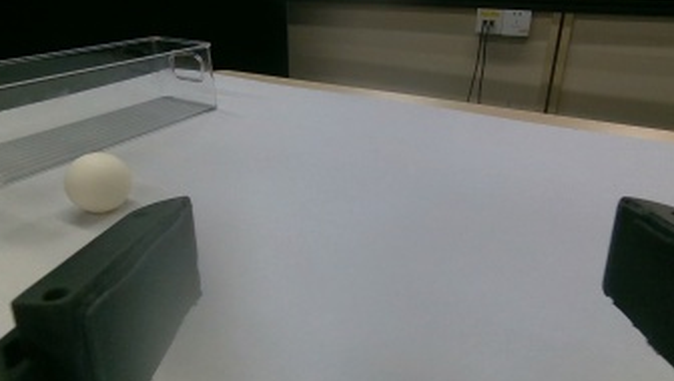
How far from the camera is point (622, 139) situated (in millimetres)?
384

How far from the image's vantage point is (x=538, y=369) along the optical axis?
0.18 m

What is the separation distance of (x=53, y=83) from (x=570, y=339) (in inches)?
15.83

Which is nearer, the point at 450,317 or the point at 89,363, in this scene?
the point at 89,363

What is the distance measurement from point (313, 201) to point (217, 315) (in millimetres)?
116

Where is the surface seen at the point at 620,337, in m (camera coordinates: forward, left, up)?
(0.190, -0.128, -0.067)

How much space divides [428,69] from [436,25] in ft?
0.53

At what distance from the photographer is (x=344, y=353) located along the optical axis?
19.3 centimetres

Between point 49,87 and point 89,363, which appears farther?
point 49,87

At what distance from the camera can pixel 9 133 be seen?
13.53 inches

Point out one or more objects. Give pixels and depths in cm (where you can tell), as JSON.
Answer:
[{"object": "ball", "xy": [97, 181], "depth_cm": 28.9}, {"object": "clear box", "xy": [65, 115]}]

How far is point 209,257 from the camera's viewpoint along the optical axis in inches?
10.20

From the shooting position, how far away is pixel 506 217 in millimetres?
280

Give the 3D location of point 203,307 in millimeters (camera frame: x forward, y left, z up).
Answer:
(223, 66, -59)

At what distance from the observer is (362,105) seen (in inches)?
19.61

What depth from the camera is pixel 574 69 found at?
1.40 meters

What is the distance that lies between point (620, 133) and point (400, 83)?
4.358 feet

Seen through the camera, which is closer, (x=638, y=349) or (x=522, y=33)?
(x=638, y=349)
